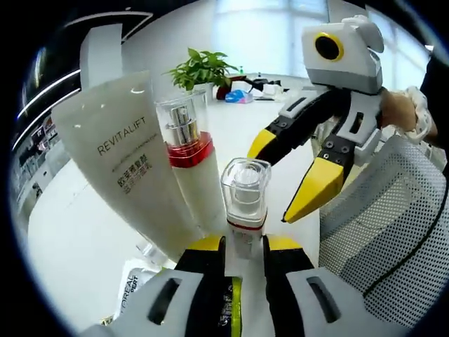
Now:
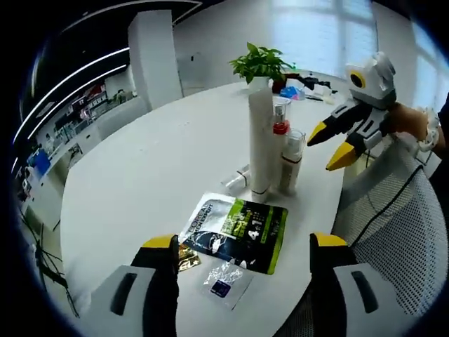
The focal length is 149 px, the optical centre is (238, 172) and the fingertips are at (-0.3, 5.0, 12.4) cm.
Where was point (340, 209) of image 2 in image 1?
[321, 245]
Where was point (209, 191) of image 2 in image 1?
[131, 255]
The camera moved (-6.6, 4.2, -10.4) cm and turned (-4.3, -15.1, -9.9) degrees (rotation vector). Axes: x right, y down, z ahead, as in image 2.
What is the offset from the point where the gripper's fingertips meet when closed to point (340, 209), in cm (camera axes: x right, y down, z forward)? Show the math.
Same point in image 1: (321, 245)
Lens distortion: too large to triangulate
Depth by eye ≈ 24.8 cm
Right of the camera ≈ 21.1 cm
Down from the camera ≈ 7.6 cm
Offset = (right, down, depth) − fingertips = (21.1, 7.6, 24.8) − (-0.3, 5.0, 12.4) = (21.4, 2.6, 12.4) cm
Between the fingers? no
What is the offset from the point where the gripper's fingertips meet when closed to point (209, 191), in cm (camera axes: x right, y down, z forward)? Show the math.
Same point in image 1: (131, 255)
Lens distortion: too large to triangulate
Depth by eye ≈ 29.2 cm
Right of the camera ≈ -5.9 cm
Down from the camera ≈ 3.7 cm
Offset = (right, down, depth) − fingertips = (-5.9, 3.7, 29.2) − (-0.3, 5.0, 12.4) = (-5.6, -1.3, 16.8) cm
Between the fingers? no
